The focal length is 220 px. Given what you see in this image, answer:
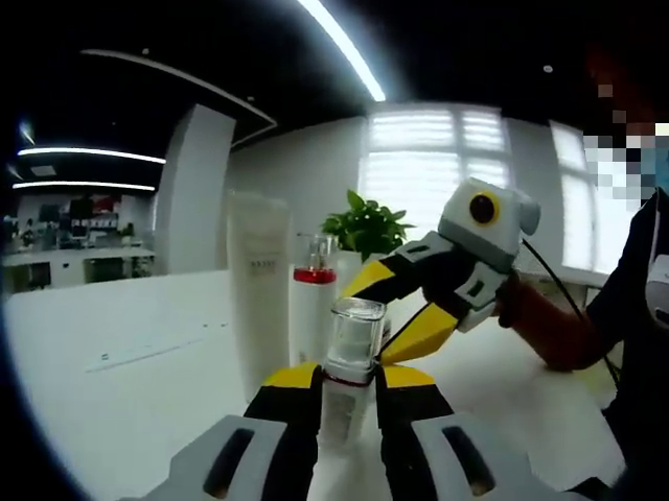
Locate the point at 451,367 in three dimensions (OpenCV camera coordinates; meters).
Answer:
(0.151, 0.150, 0.266)

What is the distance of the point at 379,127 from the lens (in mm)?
2378

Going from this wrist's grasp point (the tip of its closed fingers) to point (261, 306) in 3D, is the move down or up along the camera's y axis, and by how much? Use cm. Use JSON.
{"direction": "up", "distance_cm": 2.3}

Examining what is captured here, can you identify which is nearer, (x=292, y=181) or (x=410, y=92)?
(x=410, y=92)

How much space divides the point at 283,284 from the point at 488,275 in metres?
0.159

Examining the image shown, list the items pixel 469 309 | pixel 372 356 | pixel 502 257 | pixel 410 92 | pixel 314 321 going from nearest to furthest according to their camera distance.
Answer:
1. pixel 372 356
2. pixel 469 309
3. pixel 502 257
4. pixel 314 321
5. pixel 410 92

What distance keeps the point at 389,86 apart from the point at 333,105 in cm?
86.4

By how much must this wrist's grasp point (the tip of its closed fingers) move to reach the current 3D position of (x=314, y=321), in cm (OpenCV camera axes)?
(-2.9, 0.9, 9.3)

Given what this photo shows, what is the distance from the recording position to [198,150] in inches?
79.13

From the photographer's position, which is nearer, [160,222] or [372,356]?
[372,356]

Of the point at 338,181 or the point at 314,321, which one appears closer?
the point at 314,321

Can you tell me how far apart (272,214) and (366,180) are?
255.8 centimetres

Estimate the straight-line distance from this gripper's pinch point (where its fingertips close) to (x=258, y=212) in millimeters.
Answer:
97

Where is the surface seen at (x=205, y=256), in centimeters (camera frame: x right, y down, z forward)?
(-173.5, -8.3, 237.2)

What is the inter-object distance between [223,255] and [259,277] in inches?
149.38

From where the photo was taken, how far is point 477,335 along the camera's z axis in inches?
15.04

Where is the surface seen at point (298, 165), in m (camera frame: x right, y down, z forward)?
(-0.650, -1.359, 2.841)

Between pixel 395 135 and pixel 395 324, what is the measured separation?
8.353 feet

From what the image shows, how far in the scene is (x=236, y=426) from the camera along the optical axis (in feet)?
0.167

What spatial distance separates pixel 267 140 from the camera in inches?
122.25

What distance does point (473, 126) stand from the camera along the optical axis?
1907 millimetres

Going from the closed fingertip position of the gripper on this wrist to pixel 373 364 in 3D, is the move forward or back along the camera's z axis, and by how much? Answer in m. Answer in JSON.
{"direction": "back", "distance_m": 0.023}

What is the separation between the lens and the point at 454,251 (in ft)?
0.589

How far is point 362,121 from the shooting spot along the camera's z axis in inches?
96.08

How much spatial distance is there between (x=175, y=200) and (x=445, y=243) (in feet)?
8.999

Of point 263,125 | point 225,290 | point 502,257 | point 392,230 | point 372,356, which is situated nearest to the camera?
point 372,356

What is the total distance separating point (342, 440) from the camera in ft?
0.319
